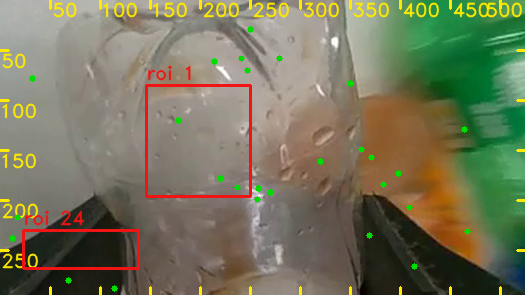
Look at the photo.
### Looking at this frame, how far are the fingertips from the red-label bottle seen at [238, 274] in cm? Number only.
2.6

